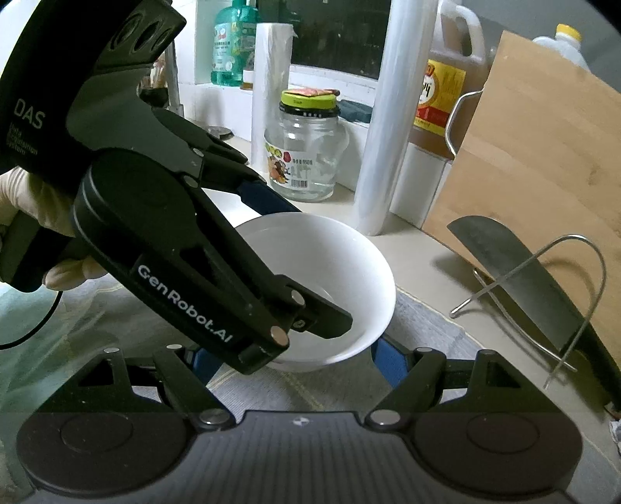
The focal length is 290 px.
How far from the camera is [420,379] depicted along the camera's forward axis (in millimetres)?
73

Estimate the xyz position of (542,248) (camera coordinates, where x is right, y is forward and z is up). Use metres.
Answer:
(0.223, 0.198, 0.017)

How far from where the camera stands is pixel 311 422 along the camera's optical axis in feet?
0.18

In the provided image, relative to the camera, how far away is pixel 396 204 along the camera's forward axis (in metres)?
0.40

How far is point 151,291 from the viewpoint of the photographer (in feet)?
0.24

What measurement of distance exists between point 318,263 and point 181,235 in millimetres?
114

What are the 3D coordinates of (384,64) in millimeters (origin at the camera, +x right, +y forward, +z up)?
(85, 234, 207)

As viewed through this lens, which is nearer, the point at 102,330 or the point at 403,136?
the point at 102,330

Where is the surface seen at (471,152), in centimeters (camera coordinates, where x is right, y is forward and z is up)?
(16.7, 23.1, 11.1)

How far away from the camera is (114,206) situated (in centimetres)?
6.4

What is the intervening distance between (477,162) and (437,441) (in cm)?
27.0

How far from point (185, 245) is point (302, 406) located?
16.5 centimetres

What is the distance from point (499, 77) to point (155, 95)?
892mm

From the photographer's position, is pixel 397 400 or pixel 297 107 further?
pixel 297 107

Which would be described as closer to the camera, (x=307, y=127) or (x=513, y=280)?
(x=513, y=280)

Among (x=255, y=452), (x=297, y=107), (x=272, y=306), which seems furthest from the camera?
(x=297, y=107)

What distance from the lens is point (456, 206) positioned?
0.832 ft

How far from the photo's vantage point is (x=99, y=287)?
0.25 m

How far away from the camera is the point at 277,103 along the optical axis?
15.35 inches

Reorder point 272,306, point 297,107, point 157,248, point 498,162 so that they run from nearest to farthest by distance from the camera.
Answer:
1. point 157,248
2. point 272,306
3. point 498,162
4. point 297,107

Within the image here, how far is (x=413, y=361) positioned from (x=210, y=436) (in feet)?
0.26

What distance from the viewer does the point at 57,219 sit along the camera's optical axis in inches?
3.27

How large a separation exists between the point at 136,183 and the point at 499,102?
0.30 m
